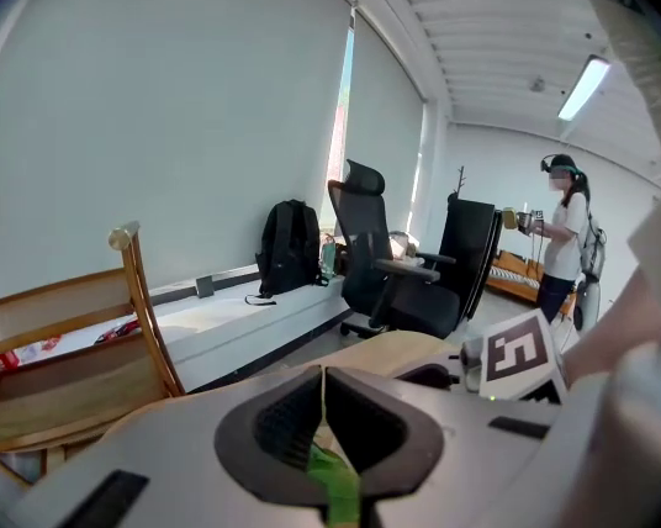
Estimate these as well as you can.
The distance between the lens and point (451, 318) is 30.3 inches.
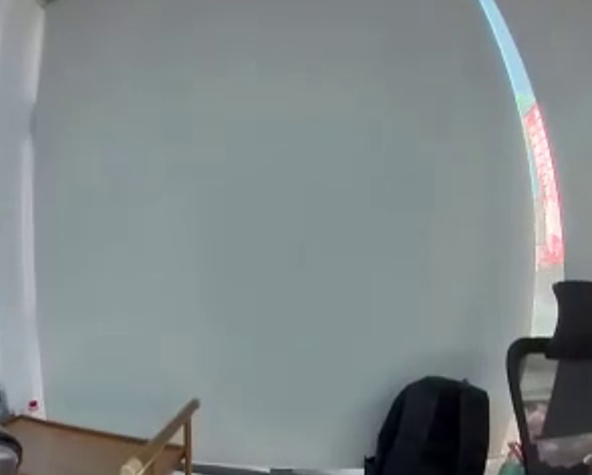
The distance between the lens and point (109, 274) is 36.8 inches.
